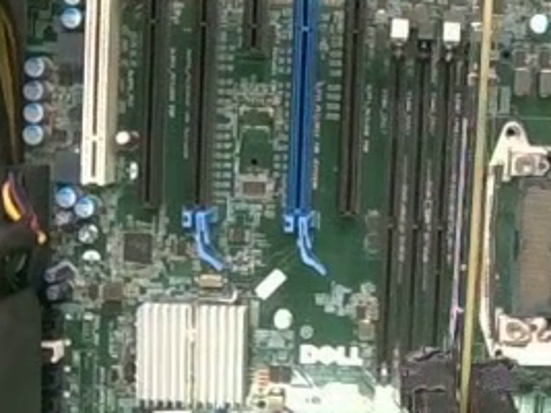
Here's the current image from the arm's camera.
What's the distance from my viewpoint to the spot at x=539, y=252 (inches)? Tell me briefly.
I'd estimate 13.1 in.

What's the distance from my viewpoint to the spot at x=205, y=259 (inches)? Tell me briefly.
I'd estimate 13.2 in.

What's the distance from my viewpoint to the spot at x=25, y=13 (inches)? Tell me briefly.
I'd estimate 13.8 in.

What's the distance from my viewpoint to the spot at x=527, y=407 (inches)? Tell me briefly.
I'd estimate 13.4 in.

What's the distance from my viewpoint to the spot at x=395, y=370 (inches)? Tell me briefly.
I'd estimate 13.6 in.

What's the distance from my viewpoint to the spot at x=201, y=283 (inches)? Tell me briefly.
I'd estimate 14.0 in.

quick q: the spot at x=180, y=126 under 11 in from the cam?
no

